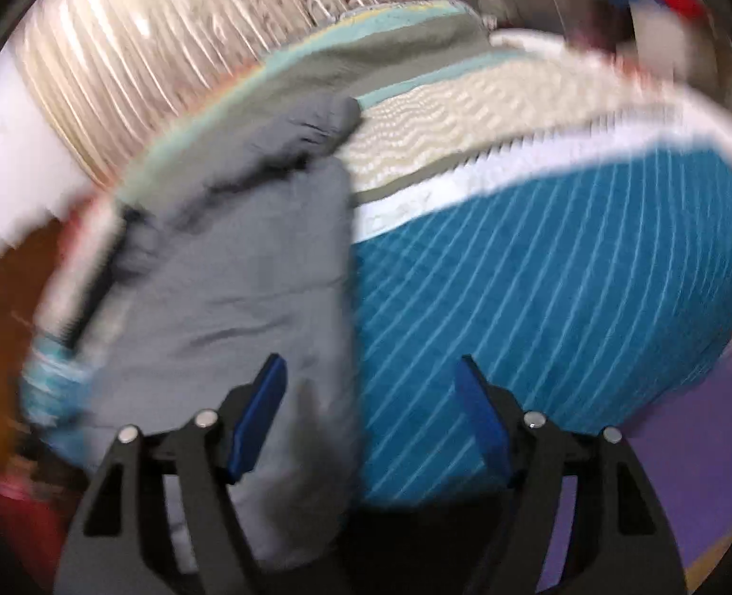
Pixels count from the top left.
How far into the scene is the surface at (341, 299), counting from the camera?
roughly 16.7 centimetres
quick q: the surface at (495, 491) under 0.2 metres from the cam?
yes
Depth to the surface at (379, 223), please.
roughly 20.7 centimetres
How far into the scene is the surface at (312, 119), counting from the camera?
roughly 32.9 centimetres
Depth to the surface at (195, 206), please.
roughly 35.8 centimetres
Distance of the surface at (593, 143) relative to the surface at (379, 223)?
roughly 18.1 centimetres
